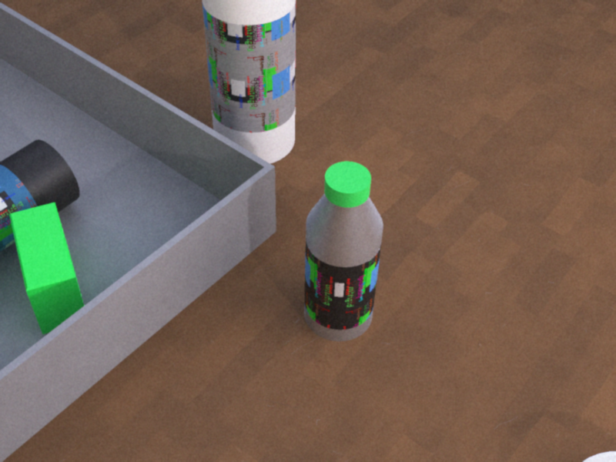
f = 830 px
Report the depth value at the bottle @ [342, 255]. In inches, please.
21.8 in

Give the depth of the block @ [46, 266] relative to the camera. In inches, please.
23.5 in

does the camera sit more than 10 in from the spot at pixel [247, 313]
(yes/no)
Yes

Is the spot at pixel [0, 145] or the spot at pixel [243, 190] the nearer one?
The spot at pixel [243, 190]

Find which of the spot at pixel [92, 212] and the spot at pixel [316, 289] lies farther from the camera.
The spot at pixel [92, 212]

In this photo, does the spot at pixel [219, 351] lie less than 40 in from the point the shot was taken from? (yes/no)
Yes

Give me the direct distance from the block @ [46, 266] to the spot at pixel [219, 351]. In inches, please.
5.5 in

